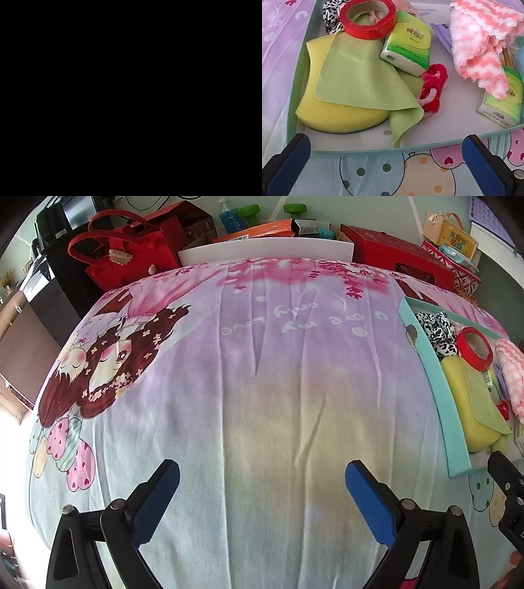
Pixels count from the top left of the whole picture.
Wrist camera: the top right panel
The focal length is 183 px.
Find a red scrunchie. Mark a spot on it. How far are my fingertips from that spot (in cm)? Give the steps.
Where the fingertips would meet: pixel (386, 132), depth ~ 12.9 cm
Red scrunchie: pixel (433, 86), depth ~ 16.3 cm
Ahead = object depth - fingertip depth = 16.3 - 12.9 = 3.4 cm
Right of the fingertips ~ 4.4 cm
Down from the fingertips ~ -3.2 cm
Distance = sqrt(ahead**2 + right**2 + down**2) = sqrt(3.4**2 + 4.4**2 + (-3.2)**2) = 6.4 cm
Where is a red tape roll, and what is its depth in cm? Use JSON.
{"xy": [368, 16], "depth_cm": 19.2}
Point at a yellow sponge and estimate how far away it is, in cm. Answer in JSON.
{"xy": [334, 113], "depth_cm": 13.6}
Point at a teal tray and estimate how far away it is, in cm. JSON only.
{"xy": [298, 74], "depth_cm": 15.7}
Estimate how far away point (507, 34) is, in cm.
14.0
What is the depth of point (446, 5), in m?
0.277
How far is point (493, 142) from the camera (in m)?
0.155
